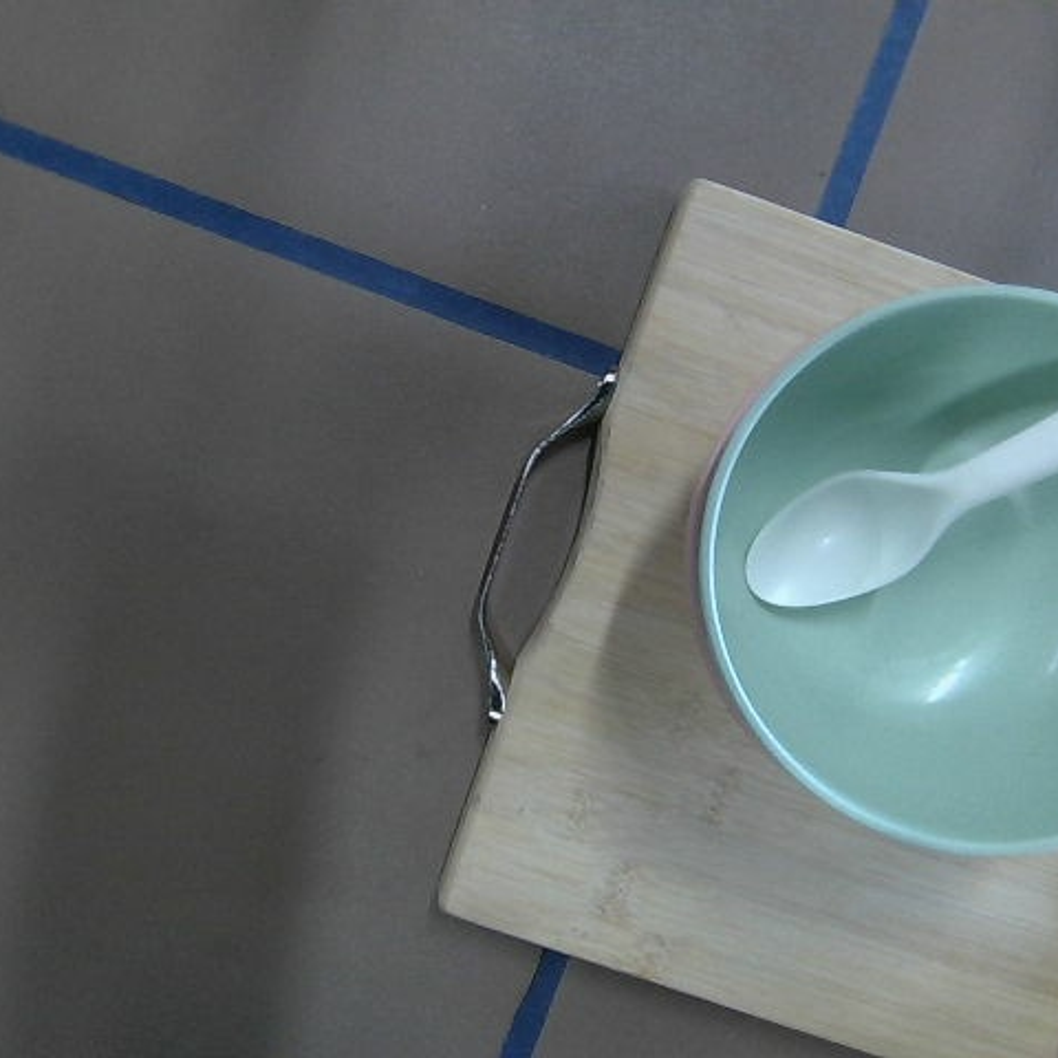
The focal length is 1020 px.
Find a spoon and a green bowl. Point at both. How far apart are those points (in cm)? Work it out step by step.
Spoon: at (862, 527), depth ~ 27.8 cm
Green bowl: at (986, 704), depth ~ 28.4 cm
Offset across the image ~ 6.1 cm
Depth offset = 28.4 - 27.8 = 0.6 cm
Straight-line distance = sqrt(offset across the image**2 + depth offset**2) = sqrt(6.1**2 + 0.6**2) = 6.1 cm
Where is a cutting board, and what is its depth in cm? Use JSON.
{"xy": [633, 838], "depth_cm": 31.6}
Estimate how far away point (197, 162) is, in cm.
31.5
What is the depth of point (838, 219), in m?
0.32
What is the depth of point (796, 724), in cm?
26.5
